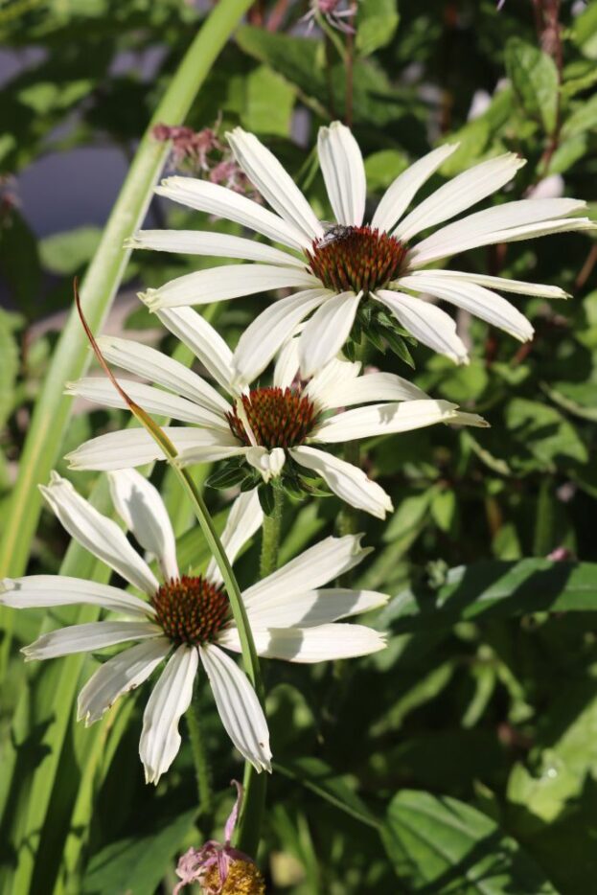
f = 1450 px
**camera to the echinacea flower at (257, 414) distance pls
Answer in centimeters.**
36.2 centimeters

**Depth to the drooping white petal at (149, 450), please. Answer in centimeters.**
34.7 centimeters

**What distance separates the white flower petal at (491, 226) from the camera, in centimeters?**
35.7 centimeters

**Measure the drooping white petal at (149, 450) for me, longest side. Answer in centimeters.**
4.1 centimeters

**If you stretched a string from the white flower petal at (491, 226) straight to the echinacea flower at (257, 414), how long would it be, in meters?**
0.074 meters

